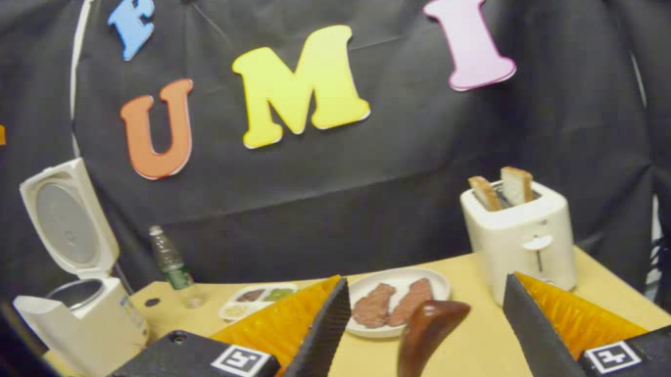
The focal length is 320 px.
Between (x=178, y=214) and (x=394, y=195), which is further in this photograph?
(x=178, y=214)

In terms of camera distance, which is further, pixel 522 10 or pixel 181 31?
pixel 181 31

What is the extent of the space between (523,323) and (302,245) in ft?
2.559

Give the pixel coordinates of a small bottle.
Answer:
(167, 260)

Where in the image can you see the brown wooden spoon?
[419,363]

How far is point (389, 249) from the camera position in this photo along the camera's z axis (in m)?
0.793

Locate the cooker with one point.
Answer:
[81,312]

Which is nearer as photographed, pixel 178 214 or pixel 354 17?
pixel 354 17

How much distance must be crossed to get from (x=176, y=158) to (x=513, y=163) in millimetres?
967

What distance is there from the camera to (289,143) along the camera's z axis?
82.9 centimetres

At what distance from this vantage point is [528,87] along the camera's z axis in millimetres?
622

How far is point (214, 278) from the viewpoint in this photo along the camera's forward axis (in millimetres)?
957

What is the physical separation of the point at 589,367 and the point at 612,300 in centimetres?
37.7

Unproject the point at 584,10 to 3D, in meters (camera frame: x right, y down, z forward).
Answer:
(0.626, -0.538, 0.503)

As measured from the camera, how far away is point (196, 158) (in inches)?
35.31

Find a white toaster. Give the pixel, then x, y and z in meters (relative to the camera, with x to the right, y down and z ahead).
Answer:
(520,235), at (0.218, 0.070, 0.329)

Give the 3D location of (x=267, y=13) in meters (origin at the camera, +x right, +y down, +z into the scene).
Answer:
(-0.240, -0.572, 0.794)

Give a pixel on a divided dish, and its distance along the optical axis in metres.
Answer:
(255, 299), 0.633 metres

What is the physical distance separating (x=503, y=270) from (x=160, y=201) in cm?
98.2

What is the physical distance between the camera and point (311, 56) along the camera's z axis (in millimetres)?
791

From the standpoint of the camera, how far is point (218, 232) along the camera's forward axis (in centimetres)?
92.6

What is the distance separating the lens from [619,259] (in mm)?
623
